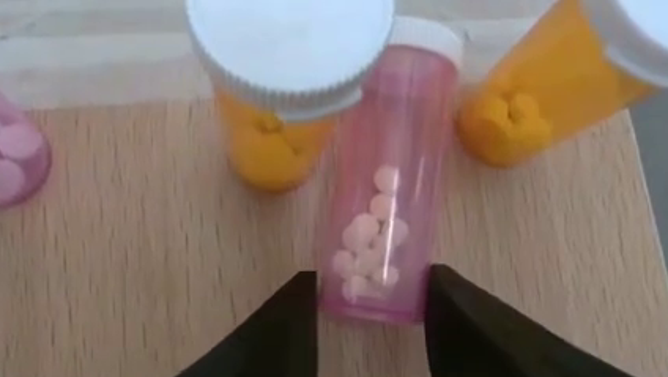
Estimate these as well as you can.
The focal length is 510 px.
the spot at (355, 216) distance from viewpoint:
0.105 m
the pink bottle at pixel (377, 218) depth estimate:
0.103 m
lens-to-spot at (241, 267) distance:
0.108 m
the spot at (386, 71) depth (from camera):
0.104 m
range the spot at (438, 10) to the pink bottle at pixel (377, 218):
0.059 m
